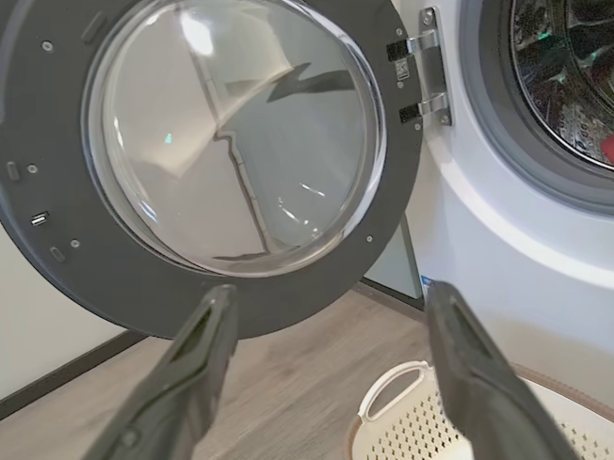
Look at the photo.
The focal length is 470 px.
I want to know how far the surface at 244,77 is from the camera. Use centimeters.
44.7 centimeters
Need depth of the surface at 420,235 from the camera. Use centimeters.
71.2 centimeters
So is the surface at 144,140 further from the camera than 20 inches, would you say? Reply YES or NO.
NO
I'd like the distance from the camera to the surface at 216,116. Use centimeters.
44.9 centimeters
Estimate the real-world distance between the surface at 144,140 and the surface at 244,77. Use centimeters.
11.2 centimeters
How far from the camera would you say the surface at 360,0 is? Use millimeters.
466 millimeters
